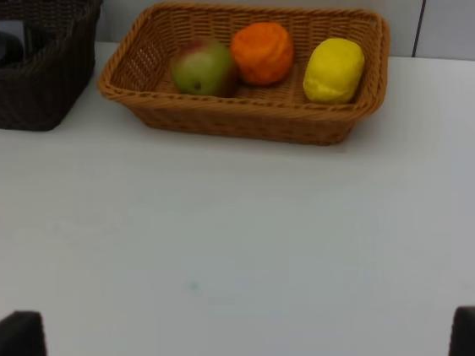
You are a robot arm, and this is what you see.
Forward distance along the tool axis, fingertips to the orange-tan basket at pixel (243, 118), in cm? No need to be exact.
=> 42
